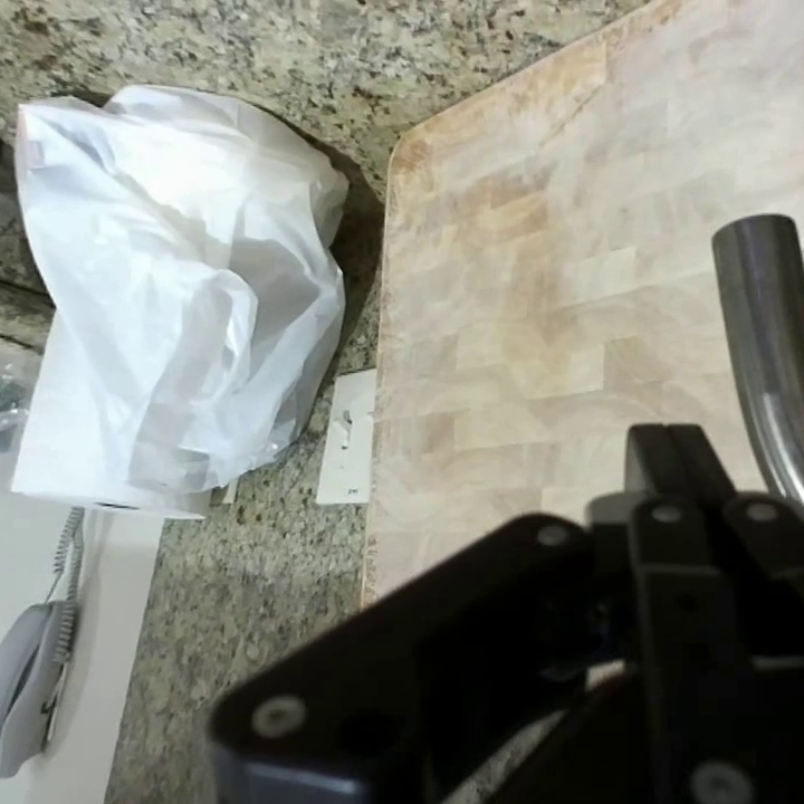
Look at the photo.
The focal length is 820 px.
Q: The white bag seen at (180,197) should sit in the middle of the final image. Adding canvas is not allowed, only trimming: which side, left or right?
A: Right.
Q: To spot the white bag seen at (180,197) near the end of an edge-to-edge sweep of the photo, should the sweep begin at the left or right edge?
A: Right.
